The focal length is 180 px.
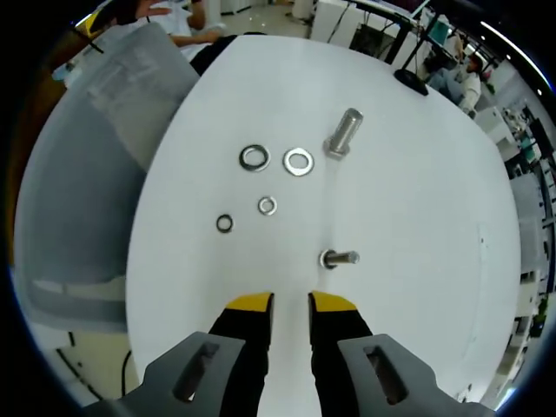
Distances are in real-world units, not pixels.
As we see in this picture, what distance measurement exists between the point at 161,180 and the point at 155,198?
0.077 feet

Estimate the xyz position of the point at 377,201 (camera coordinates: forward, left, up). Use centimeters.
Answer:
(19.8, -11.0, 1.2)

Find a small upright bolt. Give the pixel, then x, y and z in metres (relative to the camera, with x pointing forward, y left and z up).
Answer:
(338, 257), at (0.142, -0.044, -0.037)

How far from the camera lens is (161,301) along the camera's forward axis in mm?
147

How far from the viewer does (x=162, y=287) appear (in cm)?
15.3

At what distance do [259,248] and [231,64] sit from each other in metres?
0.34

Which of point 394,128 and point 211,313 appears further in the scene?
point 394,128

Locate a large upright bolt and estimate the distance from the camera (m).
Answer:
(340, 134), 0.176 m

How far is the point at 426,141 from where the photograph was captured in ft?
0.80

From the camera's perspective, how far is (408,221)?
7.71 inches

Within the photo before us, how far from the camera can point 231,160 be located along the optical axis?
0.647 ft

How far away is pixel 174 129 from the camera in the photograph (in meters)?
0.21

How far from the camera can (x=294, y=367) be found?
5.55 inches

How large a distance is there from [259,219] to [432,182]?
266 millimetres

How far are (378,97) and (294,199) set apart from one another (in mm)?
267

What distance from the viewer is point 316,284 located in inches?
6.63

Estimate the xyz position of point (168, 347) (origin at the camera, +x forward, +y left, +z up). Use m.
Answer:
(0.132, 0.130, -0.151)

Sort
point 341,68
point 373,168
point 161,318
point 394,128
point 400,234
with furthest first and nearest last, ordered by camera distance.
1. point 341,68
2. point 394,128
3. point 373,168
4. point 400,234
5. point 161,318

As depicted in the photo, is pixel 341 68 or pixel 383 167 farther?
pixel 341 68
